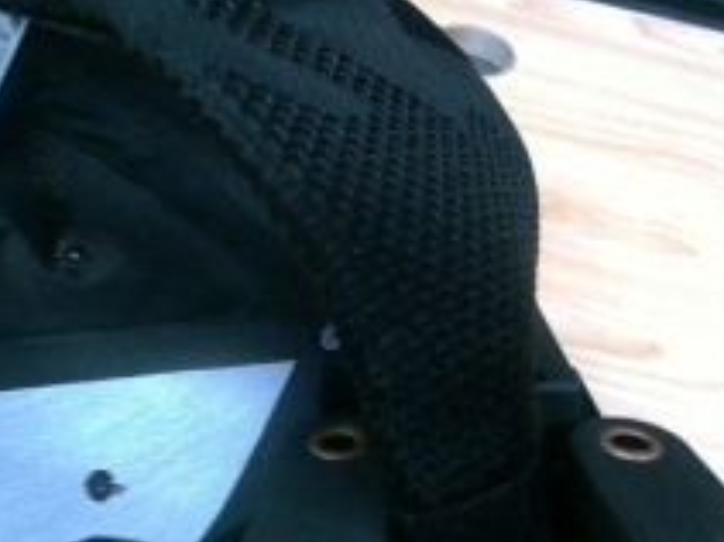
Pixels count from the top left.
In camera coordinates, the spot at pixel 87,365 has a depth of 23.7 centimeters.
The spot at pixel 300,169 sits 7.3 centimeters from the camera.
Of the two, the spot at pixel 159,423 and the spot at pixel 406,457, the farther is the spot at pixel 159,423.
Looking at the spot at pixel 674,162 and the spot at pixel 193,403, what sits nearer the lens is the spot at pixel 193,403.
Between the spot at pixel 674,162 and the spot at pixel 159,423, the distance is 25.9 centimeters.
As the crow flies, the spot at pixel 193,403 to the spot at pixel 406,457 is 17.2 centimeters.
